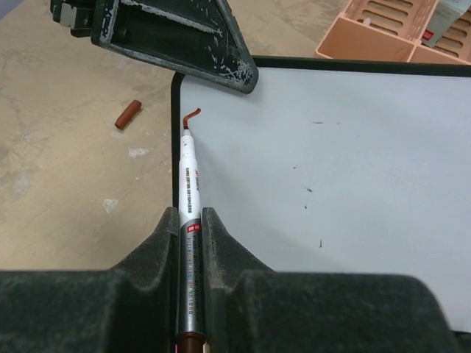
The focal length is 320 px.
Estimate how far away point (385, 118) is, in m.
0.181
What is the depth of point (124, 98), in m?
0.412
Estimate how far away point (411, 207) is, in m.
0.207
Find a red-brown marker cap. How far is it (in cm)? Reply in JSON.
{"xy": [127, 115], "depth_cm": 39.1}
